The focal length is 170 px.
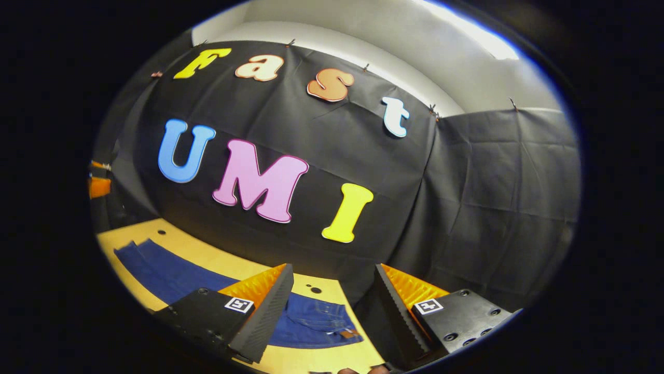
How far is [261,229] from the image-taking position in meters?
0.680

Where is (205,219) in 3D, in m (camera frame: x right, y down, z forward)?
(-0.608, 0.154, 0.611)

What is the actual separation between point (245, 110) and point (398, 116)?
0.795 metres

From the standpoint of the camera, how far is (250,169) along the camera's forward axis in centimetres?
63.9

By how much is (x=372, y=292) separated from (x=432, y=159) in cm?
96.1

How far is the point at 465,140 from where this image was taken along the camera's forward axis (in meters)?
0.712

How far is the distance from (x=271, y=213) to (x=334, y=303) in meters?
0.508

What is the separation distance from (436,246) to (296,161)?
0.816 meters

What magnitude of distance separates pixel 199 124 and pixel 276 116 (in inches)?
15.73

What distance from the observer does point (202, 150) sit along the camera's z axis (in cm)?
56.5

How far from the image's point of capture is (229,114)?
23.20 inches

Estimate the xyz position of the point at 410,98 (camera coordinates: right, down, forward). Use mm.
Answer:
(504, -675, 831)

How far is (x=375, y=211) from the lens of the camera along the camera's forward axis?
2.566ft

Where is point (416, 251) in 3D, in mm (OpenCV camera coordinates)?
(444, 363, 749)

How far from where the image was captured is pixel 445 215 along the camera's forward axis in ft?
2.289

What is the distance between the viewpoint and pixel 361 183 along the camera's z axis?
2.451 feet

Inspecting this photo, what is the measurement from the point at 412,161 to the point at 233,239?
3.390 ft

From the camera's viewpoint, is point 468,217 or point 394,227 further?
point 394,227

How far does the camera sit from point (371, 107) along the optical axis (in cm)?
74.4
